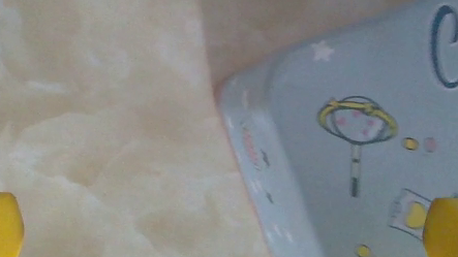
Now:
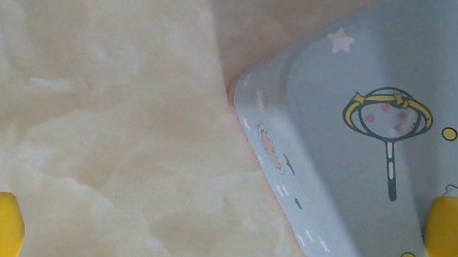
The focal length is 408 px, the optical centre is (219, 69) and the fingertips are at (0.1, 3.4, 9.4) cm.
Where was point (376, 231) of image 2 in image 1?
[337, 224]
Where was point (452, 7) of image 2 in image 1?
[422, 33]
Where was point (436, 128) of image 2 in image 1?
[399, 137]
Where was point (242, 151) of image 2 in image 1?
[224, 152]
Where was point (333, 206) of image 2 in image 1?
[302, 200]
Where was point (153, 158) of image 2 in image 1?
[140, 158]
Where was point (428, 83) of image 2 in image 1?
[396, 96]
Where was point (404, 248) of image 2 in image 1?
[360, 240]
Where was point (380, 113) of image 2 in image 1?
[351, 118]
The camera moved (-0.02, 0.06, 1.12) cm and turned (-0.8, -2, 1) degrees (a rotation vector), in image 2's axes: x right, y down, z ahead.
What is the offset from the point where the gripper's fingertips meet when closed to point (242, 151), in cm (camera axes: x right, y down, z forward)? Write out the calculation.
Match in image 1: (224, 152)
Lens distortion: small
Without the rotation = (224, 152) rotated by (0.8, 2, -1) degrees = (240, 146)
Parallax in y = 146 - 151 = -5 px, too small to triangulate
Estimated depth ≈ 16.3 cm
Right of the camera = (x - centre x) * depth / focal length = (242 - 219) * 16.3 / 408 = 0.9 cm
Down from the camera = (y - centre y) * depth / focal length = (151 - 69) * 16.3 / 408 = 3.3 cm
From the fingertips = (right, down, depth) - fingertips = (0.9, 3.3, 16.3) - (0.1, 3.4, 9.4) = (0.8, -0.1, 6.9) cm
If I closed now, would that point be between the fingertips? no
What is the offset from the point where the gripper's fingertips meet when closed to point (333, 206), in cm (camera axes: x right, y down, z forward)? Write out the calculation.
Match in image 1: (302, 200)
Lens distortion: small
Without the rotation = (302, 200) rotated by (0.8, 2, -1) degrees = (319, 193)
Parallax in x = 319 - 333 = -14 px
Pixels from centre = 319 - 219 = 100 px
Depth = (focal length * move right - pixels from centre * move ahead) / parallax = (408 * (-0.02) - 100 * 1.12) / (-14) = (-8.16 - 112) / (-14) = -120.16 / (-14) = 8.6 cm
Right of the camera = (x - centre x) * depth / focal length = (333 - 219) * 8.6 / 408 = 2.4 cm
Down from the camera = (y - centre y) * depth / focal length = (206 - 69) * 8.6 / 408 = 2.9 cm
From the fingertips = (right, down, depth) - fingertips = (2.4, 2.9, 8.6) - (0.1, 3.4, 9.4) = (2.3, -0.5, -0.8) cm
If I closed now, would that point be between the fingertips? maybe
